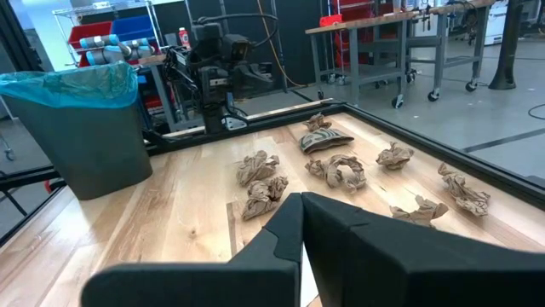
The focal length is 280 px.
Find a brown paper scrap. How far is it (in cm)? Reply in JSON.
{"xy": [472, 199], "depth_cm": 34.3}
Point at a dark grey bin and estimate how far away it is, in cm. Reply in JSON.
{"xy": [89, 141], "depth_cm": 48.2}
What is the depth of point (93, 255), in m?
0.384
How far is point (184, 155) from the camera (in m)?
0.686
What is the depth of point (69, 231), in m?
0.453
